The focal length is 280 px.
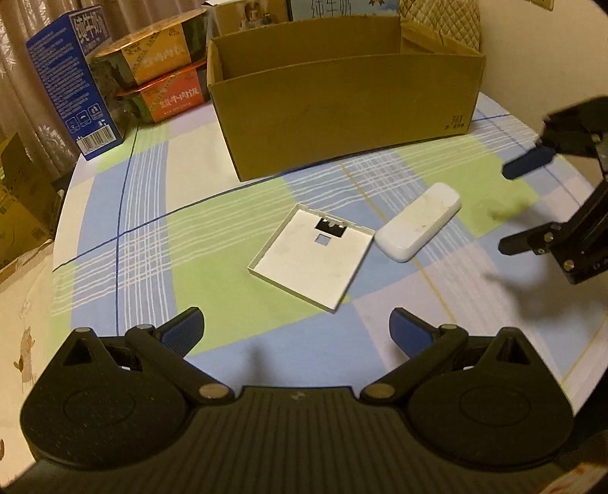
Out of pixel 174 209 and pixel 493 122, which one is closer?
pixel 174 209

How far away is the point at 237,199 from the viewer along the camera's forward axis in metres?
0.315

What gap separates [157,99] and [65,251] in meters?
0.292

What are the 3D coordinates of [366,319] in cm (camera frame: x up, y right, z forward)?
(-6.3, 5.6, 21.9)

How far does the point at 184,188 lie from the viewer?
335mm

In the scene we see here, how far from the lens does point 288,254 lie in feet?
0.866

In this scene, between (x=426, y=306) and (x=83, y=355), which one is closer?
(x=83, y=355)

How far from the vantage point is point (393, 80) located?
0.256m

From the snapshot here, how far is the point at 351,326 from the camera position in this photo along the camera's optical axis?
0.217 m

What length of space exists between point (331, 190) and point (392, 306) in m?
0.146

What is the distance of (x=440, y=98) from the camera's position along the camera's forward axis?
0.939 ft

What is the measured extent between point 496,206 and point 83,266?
0.505 metres

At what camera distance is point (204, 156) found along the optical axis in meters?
0.369

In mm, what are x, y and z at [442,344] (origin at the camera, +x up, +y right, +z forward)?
(-34, 48, 80)

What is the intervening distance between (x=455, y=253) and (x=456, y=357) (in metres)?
0.193

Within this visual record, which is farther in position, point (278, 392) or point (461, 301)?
point (461, 301)

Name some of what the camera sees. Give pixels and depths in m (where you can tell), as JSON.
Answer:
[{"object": "quilted bag", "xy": [440, 22], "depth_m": 0.575}, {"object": "blue carton", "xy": [72, 83]}, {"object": "flat white square plastic cover", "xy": [312, 258], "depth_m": 0.258}, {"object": "open cardboard box", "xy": [342, 110], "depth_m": 0.277}]

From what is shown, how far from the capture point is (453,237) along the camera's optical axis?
253 millimetres
